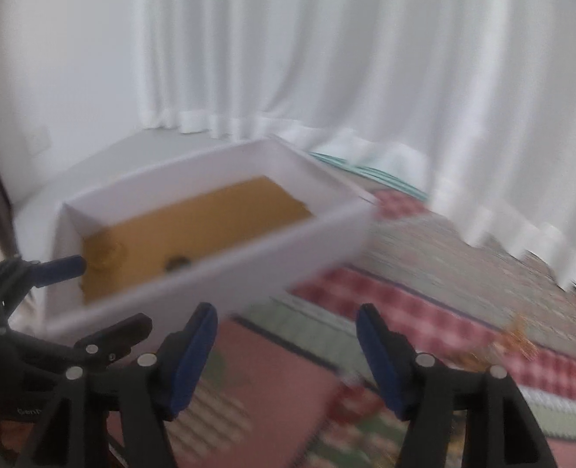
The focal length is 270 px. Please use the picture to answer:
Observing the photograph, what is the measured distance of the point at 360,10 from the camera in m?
0.410

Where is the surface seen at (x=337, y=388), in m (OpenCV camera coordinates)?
(0.056, 0.176, 0.265)

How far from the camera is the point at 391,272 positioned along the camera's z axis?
0.402 meters

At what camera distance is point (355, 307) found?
35.3 cm

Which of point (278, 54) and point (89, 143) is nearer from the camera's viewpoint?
point (278, 54)

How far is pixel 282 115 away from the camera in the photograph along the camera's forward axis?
2.199 feet

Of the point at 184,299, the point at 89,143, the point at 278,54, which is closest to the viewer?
the point at 184,299

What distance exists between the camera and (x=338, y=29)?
44.5 cm

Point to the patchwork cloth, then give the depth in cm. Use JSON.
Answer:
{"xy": [442, 282], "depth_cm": 38.6}

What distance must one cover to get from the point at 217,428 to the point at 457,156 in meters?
0.600

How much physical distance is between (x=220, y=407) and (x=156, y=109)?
3.444ft

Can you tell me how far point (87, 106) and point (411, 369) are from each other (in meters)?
1.122

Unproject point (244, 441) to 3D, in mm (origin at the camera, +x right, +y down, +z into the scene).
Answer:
(-45, 215, 212)

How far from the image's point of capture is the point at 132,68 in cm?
77.6

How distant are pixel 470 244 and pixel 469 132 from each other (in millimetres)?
226

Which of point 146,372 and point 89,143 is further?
point 89,143

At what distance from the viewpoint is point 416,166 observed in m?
0.582

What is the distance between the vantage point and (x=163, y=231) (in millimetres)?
453
